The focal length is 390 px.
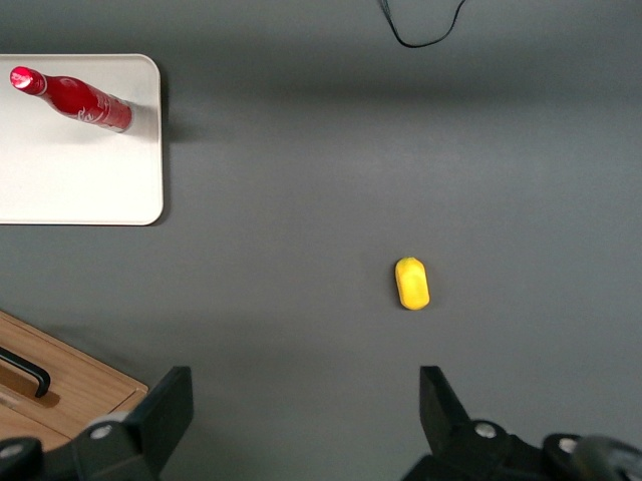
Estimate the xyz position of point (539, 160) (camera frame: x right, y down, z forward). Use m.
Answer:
(0.331, -0.125, 0.596)

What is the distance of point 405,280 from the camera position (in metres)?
0.575

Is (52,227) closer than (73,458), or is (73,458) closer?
(73,458)

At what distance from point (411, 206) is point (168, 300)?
423 mm

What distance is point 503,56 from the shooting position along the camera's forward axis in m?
0.584

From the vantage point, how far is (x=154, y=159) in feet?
2.013

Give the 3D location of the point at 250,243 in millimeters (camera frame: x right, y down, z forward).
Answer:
(-121, 3, 621)

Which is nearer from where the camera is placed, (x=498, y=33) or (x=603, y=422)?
(x=498, y=33)

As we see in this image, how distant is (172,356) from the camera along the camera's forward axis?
0.641m

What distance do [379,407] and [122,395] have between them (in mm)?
408

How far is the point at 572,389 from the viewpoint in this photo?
626 mm

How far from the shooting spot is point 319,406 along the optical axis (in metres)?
0.641

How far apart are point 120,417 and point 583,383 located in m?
0.727

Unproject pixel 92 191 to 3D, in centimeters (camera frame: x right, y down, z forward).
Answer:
(-37.7, -8.0, 62.1)

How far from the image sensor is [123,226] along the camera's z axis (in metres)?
0.625

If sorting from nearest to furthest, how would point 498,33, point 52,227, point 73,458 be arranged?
point 73,458, point 498,33, point 52,227

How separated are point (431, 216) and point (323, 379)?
0.318 meters

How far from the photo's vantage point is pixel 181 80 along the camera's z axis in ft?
1.975

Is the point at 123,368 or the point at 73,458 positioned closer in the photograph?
the point at 73,458

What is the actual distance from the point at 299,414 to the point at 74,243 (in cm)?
46.7

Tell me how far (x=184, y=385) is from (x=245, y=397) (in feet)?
1.835

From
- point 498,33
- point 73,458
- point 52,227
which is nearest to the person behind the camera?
point 73,458

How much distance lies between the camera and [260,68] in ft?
1.958
